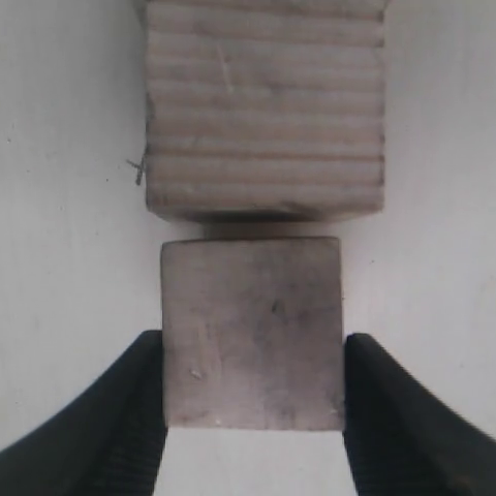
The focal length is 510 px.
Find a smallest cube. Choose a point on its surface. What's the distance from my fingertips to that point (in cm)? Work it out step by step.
Where the fingertips would meet: pixel (260, 371), depth ≈ 12.0 cm
Smallest cube: pixel (253, 305), depth ≈ 10.9 cm
Ahead = object depth - fingertip depth = 10.9 - 12.0 = -1.1 cm
Right of the fingertips ≈ -0.2 cm
Down from the fingertips ≈ -1.7 cm
Total distance = √(ahead² + right² + down²) = √((-1.1)² + (-0.2)² + (-1.7)²) = 2.0 cm
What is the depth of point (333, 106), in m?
0.107
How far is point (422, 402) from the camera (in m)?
0.086
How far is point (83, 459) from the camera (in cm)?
6.9
